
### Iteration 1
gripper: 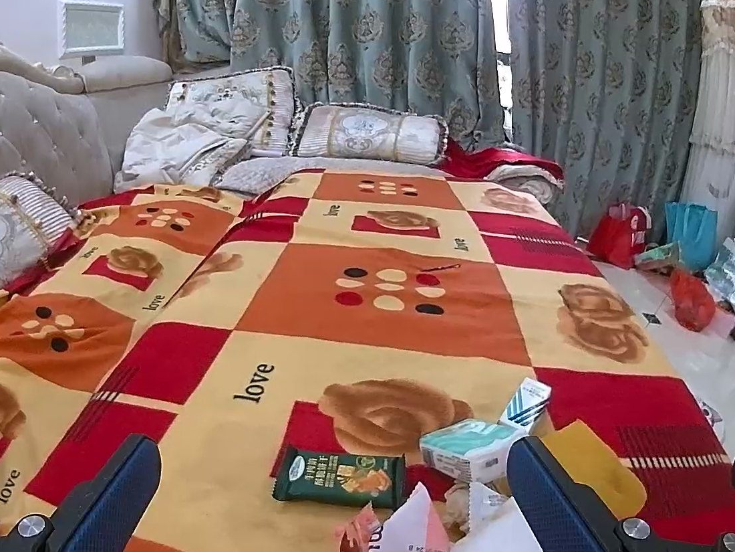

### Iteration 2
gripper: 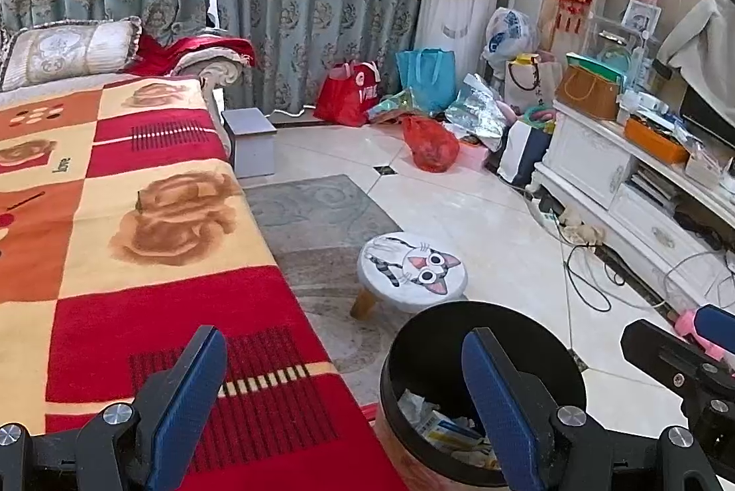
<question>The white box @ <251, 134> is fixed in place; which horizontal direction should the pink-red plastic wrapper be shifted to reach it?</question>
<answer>left</answer>
